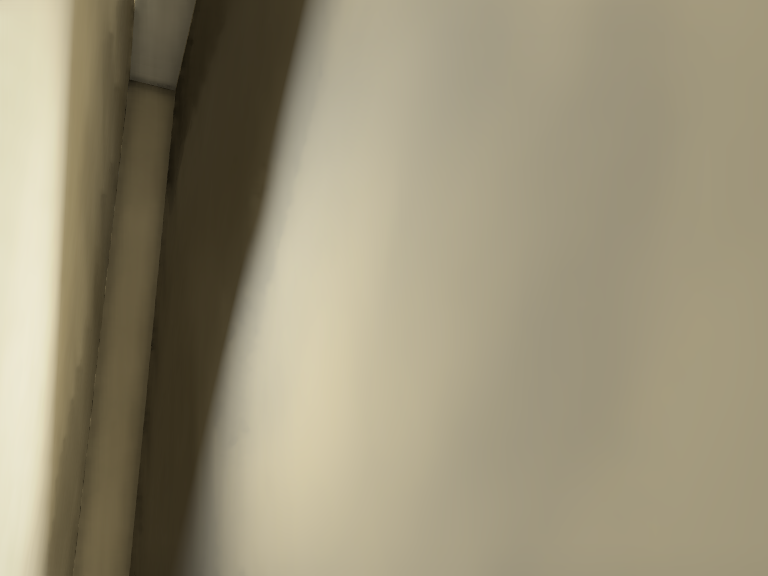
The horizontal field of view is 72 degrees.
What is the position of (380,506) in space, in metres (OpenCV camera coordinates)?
(-0.001, 0.077, 0.185)

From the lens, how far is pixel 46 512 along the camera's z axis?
376 mm

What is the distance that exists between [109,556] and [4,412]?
1332mm

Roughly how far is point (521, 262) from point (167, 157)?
1.51 m

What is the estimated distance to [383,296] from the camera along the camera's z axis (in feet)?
0.65

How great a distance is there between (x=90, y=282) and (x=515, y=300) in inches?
24.48

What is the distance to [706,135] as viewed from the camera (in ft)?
0.30

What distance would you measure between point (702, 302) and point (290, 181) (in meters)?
0.27

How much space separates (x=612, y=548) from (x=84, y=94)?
0.36 meters

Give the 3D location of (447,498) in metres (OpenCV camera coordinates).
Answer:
(0.018, 0.060, 0.150)

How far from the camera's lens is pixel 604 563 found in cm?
10.3

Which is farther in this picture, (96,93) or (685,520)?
(96,93)

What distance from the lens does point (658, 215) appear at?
0.326 ft

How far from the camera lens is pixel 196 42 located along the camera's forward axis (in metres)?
1.04

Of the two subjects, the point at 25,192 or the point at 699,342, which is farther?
the point at 25,192

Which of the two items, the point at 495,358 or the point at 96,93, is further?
the point at 96,93

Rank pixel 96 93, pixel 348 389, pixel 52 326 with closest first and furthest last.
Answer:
pixel 348 389 < pixel 52 326 < pixel 96 93

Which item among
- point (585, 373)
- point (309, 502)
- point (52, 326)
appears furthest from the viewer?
point (52, 326)

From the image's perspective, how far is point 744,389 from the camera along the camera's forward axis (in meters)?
0.08

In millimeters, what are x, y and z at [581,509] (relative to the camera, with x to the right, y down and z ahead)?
(41, 46, 109)

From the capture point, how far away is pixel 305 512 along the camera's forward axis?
0.822 ft

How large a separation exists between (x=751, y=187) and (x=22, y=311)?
0.726 ft

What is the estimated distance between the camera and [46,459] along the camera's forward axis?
0.34 m
